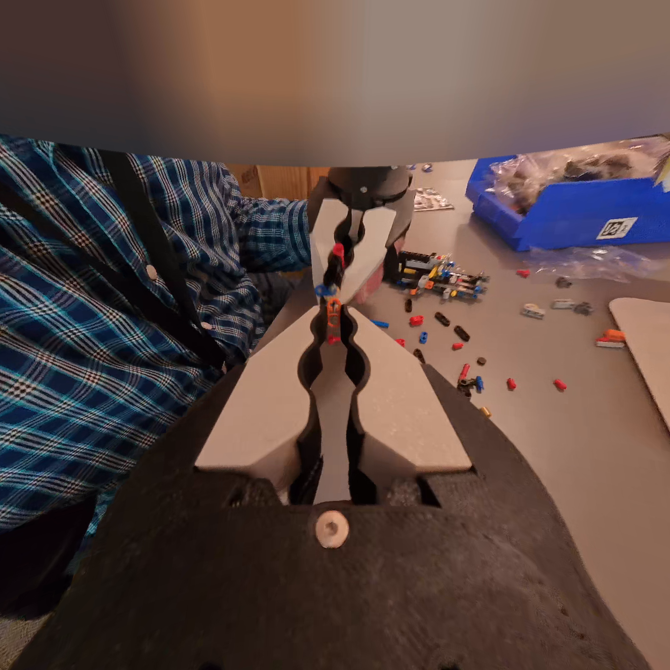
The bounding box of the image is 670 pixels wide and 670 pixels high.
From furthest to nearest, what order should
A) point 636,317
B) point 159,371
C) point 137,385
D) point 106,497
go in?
point 636,317, point 106,497, point 159,371, point 137,385

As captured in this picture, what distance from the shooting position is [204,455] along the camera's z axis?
65mm

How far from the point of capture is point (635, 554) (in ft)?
0.56

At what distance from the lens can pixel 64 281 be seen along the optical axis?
0.508 ft

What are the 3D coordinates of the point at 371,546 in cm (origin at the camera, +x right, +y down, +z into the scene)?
(0.6, 3.6, 4.7)

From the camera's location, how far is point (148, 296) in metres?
0.19

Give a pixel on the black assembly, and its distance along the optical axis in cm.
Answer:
(335,268), 18.7 cm

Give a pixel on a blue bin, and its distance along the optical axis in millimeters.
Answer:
(565, 217), 400 millimeters

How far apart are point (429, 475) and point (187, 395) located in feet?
0.75

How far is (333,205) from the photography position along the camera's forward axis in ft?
0.79

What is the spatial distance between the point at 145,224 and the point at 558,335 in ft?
1.29

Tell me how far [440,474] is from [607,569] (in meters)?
0.20

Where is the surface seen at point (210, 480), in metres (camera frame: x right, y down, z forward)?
(-0.027, 0.031, 0.060)

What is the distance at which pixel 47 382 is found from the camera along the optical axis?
0.14 metres

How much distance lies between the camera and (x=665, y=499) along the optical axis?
19.0 cm

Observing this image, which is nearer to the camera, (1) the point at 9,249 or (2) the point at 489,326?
(1) the point at 9,249

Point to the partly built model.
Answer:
(442,275)

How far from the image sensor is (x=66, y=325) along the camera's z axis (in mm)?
149

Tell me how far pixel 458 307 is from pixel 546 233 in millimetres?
209

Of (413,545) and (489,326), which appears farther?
(489,326)
